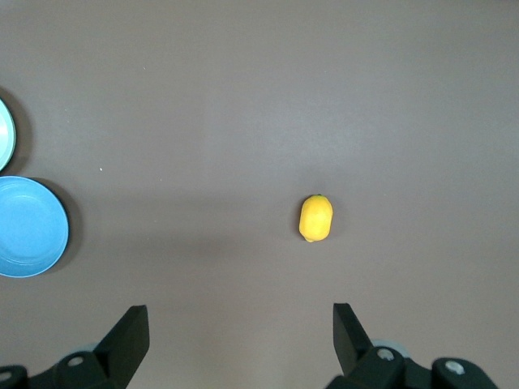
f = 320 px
Please report the distance between the lens and the yellow fruit.
A. 0.896 meters
B. 1.410 meters
C. 2.219 meters
D. 0.569 meters
D. 0.569 meters
What direction, left or right, puts the gripper in line with the yellow fruit?
A. right
B. left
A. right
